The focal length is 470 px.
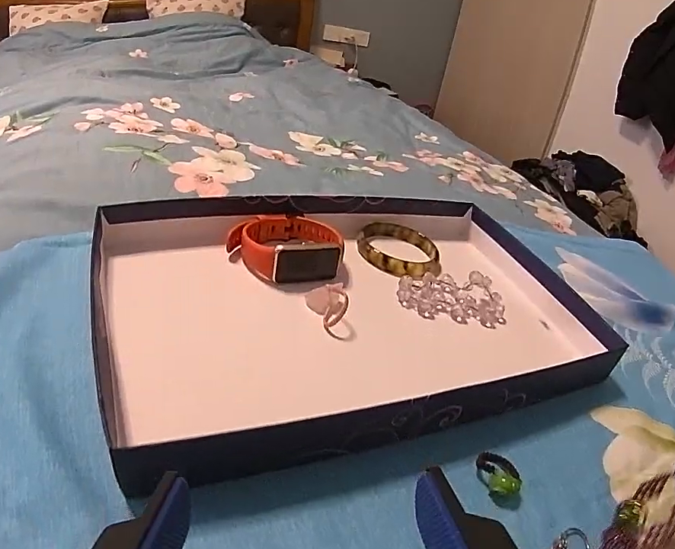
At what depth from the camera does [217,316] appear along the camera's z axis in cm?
24.6

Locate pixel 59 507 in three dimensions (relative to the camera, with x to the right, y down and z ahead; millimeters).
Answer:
(-102, 82, 134)

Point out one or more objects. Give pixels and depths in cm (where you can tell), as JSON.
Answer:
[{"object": "orange smartwatch", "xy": [289, 249], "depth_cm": 27.1}, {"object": "pink ring", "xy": [335, 318]}, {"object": "clear bead bracelet", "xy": [453, 303]}, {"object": "green-brown bangle", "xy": [400, 249]}, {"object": "green-stone ring", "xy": [499, 474]}, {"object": "navy tray", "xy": [373, 436], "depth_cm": 18.6}]

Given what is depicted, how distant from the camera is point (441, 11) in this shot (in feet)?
7.667

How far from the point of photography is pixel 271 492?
16.5 centimetres

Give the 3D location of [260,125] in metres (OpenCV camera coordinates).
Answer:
(-0.150, -0.305, 0.911)

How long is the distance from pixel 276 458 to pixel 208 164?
46.6cm

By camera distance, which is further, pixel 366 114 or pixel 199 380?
pixel 366 114

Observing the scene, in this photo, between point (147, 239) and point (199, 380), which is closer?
point (199, 380)

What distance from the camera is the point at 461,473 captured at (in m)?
0.192

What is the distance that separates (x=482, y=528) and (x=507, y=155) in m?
2.363

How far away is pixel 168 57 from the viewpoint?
4.720 ft

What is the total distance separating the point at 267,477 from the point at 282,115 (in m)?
0.966

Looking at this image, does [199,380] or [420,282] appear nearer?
[199,380]

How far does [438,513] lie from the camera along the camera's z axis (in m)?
0.093

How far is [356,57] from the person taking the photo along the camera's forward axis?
236.1 centimetres

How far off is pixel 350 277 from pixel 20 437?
0.216 metres

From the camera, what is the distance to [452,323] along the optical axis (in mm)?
289
